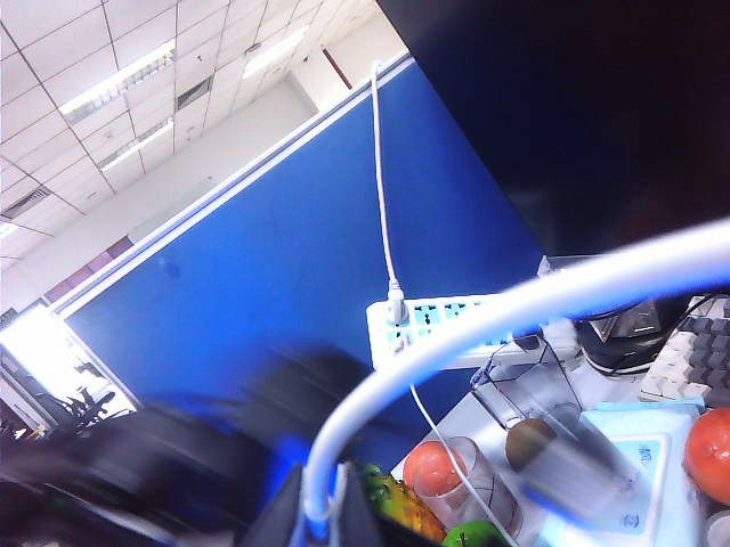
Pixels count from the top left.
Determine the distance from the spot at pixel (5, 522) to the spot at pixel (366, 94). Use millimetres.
637 millimetres

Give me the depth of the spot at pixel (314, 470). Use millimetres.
86 millimetres

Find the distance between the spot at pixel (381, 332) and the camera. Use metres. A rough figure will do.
0.68 metres

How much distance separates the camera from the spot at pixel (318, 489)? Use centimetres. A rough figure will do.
9 centimetres

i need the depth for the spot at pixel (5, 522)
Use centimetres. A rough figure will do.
22 centimetres

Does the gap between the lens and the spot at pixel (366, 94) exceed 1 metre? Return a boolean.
False

